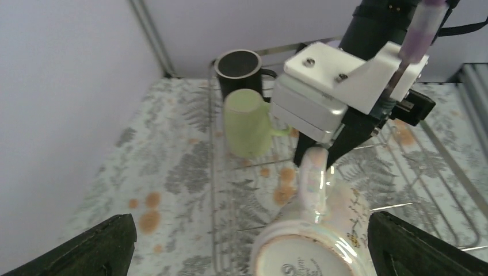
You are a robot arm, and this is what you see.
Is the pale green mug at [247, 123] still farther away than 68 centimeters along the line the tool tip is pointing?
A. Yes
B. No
B.
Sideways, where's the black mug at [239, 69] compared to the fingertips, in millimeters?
Left: 17 millimeters
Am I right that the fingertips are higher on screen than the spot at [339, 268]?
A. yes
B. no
A.
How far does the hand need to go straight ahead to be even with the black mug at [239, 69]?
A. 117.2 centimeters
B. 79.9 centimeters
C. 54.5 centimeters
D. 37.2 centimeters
D.
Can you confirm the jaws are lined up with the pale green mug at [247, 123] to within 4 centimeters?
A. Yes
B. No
B.
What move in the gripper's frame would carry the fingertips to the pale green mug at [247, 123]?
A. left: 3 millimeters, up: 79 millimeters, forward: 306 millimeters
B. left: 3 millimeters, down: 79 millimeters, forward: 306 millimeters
B.
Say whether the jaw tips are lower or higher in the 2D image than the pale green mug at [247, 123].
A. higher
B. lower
B.
